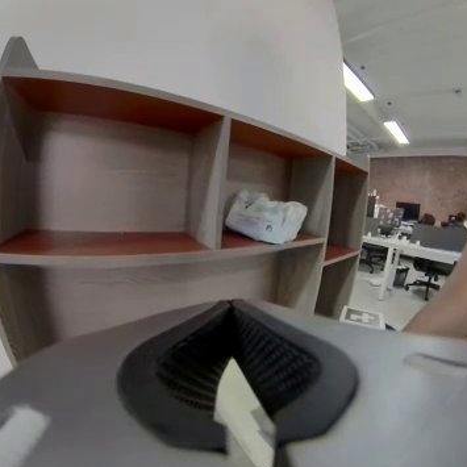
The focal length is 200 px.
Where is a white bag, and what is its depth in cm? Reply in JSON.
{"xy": [263, 220], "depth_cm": 37.2}
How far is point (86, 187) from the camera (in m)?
0.295
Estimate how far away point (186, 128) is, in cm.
34.5
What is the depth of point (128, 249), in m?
0.251
